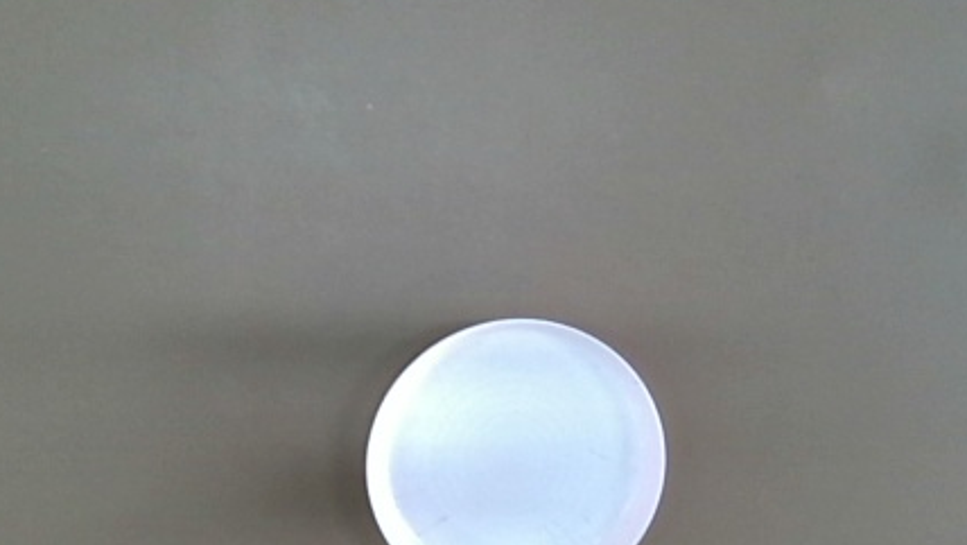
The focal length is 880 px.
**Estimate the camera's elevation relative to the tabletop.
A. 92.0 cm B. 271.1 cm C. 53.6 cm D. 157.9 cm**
C. 53.6 cm

